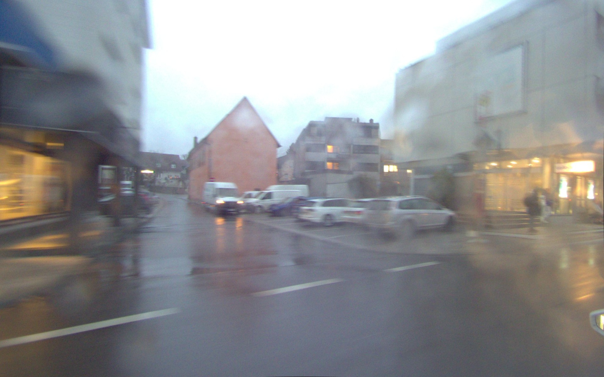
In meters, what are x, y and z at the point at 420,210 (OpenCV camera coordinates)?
(4.57, 0.74, 12.15)

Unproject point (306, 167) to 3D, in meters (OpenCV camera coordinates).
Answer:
(0.37, -3.69, 51.87)

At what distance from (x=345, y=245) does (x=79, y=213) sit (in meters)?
7.53

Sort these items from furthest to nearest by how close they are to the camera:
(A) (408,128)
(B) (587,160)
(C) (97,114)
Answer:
1. (A) (408,128)
2. (B) (587,160)
3. (C) (97,114)

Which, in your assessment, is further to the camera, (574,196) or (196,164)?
(196,164)

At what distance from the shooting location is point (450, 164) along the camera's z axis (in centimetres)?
2127

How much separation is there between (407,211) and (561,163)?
10.4 meters

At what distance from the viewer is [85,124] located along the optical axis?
787cm

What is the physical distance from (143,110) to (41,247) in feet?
34.9

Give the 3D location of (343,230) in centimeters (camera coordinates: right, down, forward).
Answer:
(173, 169, 1377)

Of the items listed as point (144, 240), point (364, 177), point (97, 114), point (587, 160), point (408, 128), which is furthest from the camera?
point (364, 177)

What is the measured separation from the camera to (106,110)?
9.93 m

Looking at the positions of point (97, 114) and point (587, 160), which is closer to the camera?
point (97, 114)

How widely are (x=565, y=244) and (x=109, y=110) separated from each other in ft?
51.9

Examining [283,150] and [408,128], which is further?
[283,150]

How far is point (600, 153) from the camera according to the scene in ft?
52.0

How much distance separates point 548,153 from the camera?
53.6 ft

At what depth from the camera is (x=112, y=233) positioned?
11357 mm

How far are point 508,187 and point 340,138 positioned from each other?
36.0m

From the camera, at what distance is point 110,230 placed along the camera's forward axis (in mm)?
11293

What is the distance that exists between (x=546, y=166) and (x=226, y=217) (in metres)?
21.0

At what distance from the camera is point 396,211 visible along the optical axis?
11564mm

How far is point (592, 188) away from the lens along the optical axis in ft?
62.8
